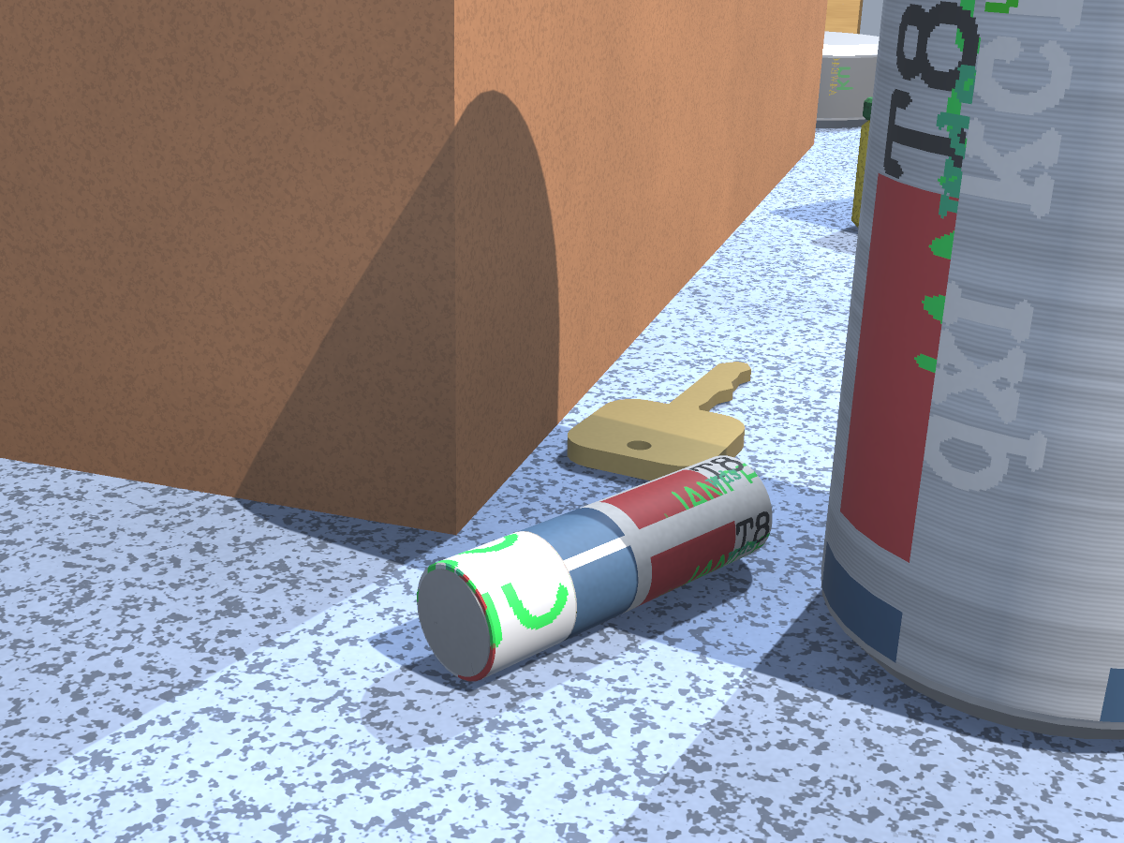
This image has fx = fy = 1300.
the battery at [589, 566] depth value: 15 cm
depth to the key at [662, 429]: 22 cm
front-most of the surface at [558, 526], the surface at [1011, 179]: The surface at [1011, 179]
